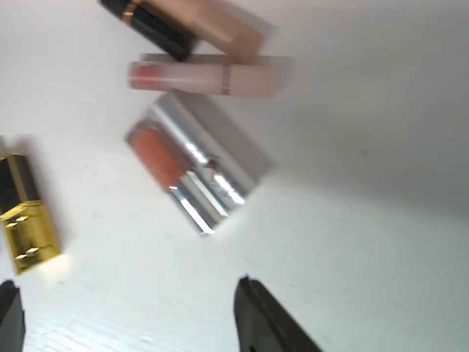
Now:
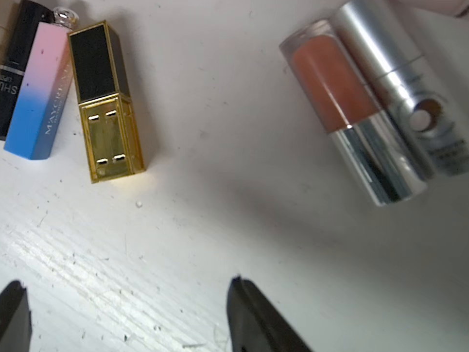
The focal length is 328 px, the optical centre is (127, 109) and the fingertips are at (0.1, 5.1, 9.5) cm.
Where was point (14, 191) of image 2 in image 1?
out of view
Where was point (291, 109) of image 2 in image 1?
[144, 181]
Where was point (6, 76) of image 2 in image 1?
out of view
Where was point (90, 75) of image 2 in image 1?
[5, 194]
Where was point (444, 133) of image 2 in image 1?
[224, 179]
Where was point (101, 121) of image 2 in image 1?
[18, 226]
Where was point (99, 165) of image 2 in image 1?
[20, 260]
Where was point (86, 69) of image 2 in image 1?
[2, 190]
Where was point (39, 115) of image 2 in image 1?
out of view
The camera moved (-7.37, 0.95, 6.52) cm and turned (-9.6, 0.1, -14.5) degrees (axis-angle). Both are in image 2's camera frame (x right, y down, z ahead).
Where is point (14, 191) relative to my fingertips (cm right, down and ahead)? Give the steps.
Same point in image 1: out of view, so can't triangulate
Depth: about 19.6 cm
Right of the camera: about -6.8 cm
Down from the camera: about 4.5 cm
Offset = (right, down, depth) - fingertips = (-6.8, 4.5, 19.6) - (0.1, 5.1, 9.5) = (-6.9, -0.6, 10.1) cm
If I closed now, would that point be between the fingertips? no
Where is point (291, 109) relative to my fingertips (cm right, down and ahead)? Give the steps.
Same point in image 1: (144, 181)
Lens distortion: small
Without the rotation = (144, 181) rotated by (9.6, -0.1, 14.5) degrees = (132, 127)
Disparity in x = 132 - 291 = -159 px
Pixels from centre = 132 - 127 = 5 px
Depth = (focal length * move right - pixels from centre * move ahead) / disparity = (328 * (-7.37) - 5 * 6.52) / (-159) = (-2417.36 - 32.6) / (-159) = -2449.96 / (-159) = 15.4 cm
Right of the camera = (x - centre x) * depth / focal length = (291 - 127) * 15.4 / 328 = 7.7 cm
Down from the camera = (y - centre y) * depth / focal length = (109 - 109) * 15.4 / 328 = 0.0 cm
Offset = (right, down, depth) - fingertips = (7.7, 0.0, 15.4) - (0.1, 5.1, 9.5) = (7.6, -5.1, 5.9) cm
If I closed now, would that point be between the fingertips? no
